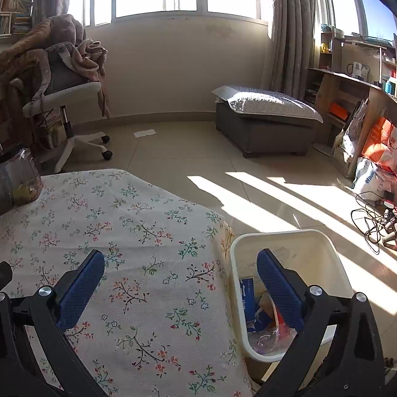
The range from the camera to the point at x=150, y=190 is forty-four centimetres.
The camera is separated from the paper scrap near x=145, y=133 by one hundred thirty-eight centimetres.
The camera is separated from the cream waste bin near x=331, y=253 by twenty-nine centimetres.
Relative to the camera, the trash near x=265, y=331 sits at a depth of thirty-one centimetres.
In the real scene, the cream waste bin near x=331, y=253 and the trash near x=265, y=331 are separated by twenty-one centimetres, point to point.
